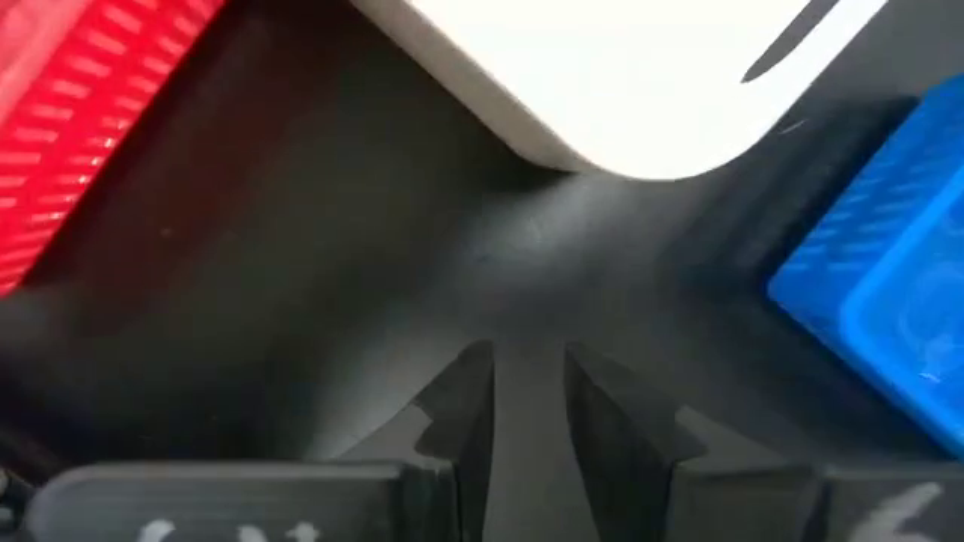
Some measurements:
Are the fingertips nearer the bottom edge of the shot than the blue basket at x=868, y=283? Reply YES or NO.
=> YES.
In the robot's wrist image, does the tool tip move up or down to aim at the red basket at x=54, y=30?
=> In the picture, up.
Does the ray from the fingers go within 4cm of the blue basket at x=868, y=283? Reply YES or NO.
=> NO
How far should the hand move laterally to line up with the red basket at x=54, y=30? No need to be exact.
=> About 11cm left, I think.
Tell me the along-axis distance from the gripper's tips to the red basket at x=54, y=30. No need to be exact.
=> Something like 3cm.
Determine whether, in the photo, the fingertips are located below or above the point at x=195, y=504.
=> In the photo, the fingertips are above the point at x=195, y=504.
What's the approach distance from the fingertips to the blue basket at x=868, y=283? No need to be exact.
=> 2cm or so.
